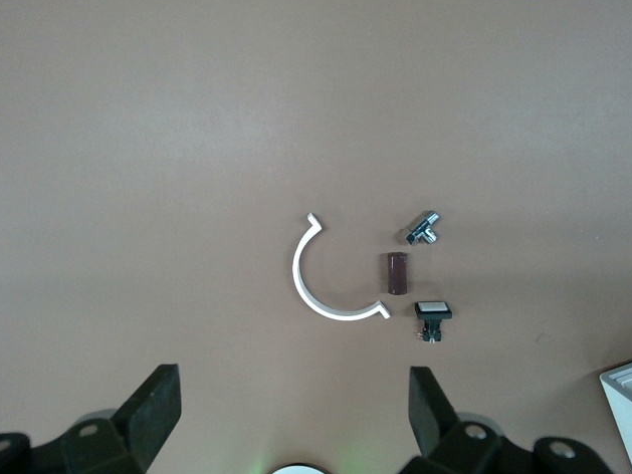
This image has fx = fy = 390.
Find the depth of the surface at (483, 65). Its depth is about 21.5 inches.
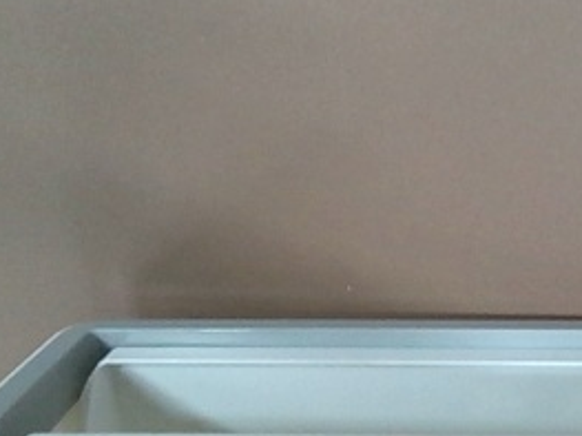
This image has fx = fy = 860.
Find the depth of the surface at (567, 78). Its depth is about 11.4 inches.
